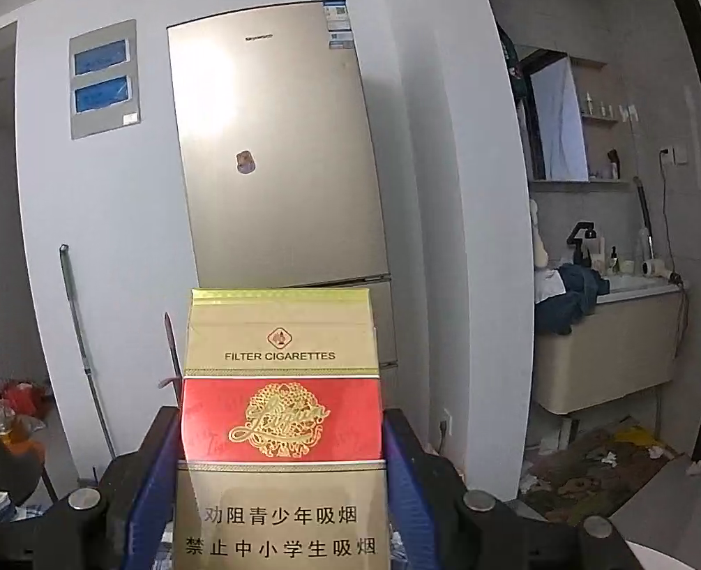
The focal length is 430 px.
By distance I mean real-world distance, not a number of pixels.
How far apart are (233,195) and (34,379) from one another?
309.1 centimetres

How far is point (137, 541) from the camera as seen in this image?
0.060 m

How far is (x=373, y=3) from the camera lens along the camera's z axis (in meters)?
1.545

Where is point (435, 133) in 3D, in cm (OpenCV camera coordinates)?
(29.8, -50.4, 136.3)

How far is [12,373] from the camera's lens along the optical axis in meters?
2.577

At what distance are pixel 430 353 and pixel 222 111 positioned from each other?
3.972 feet

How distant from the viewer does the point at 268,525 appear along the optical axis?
0.295ft

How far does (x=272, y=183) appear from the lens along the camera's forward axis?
3.577 ft

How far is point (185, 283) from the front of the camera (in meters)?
1.583

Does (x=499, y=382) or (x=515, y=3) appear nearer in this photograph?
(x=499, y=382)

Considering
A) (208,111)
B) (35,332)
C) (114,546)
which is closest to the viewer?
(114,546)

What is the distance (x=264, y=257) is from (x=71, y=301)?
1029 mm

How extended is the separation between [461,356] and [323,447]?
1359 millimetres

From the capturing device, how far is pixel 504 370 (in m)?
1.328

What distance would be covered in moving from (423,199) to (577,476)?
53.29 inches

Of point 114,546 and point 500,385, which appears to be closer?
point 114,546

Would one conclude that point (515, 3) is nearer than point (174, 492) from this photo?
No

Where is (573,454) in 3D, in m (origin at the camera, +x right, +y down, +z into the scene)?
(1.092, 0.769, 1.731)

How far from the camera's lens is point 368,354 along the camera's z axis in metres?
0.118

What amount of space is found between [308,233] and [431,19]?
0.803 meters

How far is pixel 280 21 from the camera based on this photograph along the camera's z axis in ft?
3.382

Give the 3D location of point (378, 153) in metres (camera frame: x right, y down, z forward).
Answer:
(0.119, -0.509, 1.622)

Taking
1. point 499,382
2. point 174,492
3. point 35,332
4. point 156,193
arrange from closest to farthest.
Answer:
point 174,492, point 499,382, point 156,193, point 35,332
